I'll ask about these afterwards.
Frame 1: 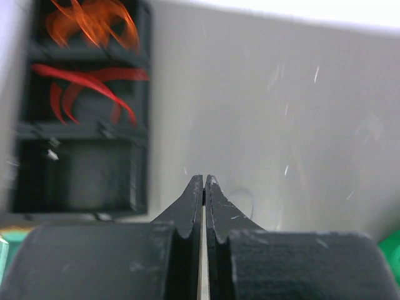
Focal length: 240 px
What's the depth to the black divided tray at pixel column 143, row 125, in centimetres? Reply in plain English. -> The black divided tray at pixel column 143, row 125 lies at roughly 38.0 cm from the camera.
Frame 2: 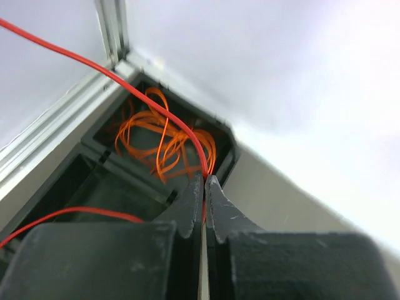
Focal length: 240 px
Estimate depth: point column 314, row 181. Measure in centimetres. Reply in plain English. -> The picture puts point column 314, row 181 at a depth of 41.2 cm.
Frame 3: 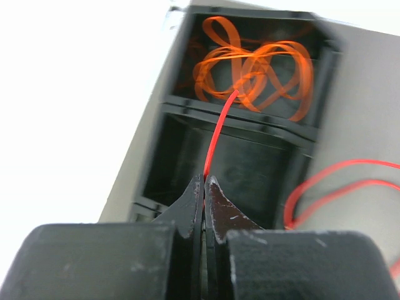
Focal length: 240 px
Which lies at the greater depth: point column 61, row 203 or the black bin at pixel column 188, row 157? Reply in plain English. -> Ranking point column 61, row 203 and the black bin at pixel column 188, row 157 by depth, the farther comes out as point column 61, row 203.
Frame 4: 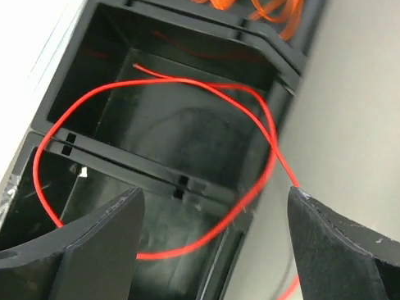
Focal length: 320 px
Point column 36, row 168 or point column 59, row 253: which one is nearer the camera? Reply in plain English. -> Comparing point column 36, row 168 and point column 59, row 253, the smaller distance from the camera belongs to point column 59, row 253.
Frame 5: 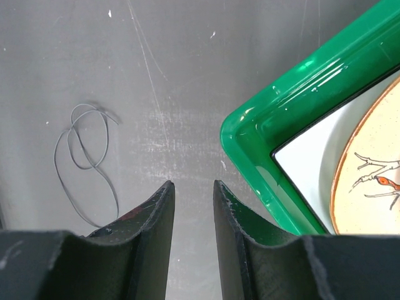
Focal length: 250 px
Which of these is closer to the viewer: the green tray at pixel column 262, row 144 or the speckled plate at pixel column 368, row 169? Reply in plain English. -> Of the green tray at pixel column 262, row 144 and the speckled plate at pixel column 368, row 169, the lower depth value goes to the speckled plate.
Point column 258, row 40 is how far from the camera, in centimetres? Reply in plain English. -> Measured from the camera, point column 258, row 40 is 20.5 cm away.
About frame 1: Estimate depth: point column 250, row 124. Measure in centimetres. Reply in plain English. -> The distance between the lens and point column 250, row 124 is 42.7 cm.
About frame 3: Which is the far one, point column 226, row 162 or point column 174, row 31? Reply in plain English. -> Depth comparison of point column 226, row 162 and point column 174, row 31: the farther is point column 174, row 31.
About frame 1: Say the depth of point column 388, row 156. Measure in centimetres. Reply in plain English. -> From where the picture was taken, point column 388, row 156 is about 42.2 cm away.
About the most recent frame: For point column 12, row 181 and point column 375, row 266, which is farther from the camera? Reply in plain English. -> Of point column 12, row 181 and point column 375, row 266, the more distant from the viewpoint is point column 12, row 181.
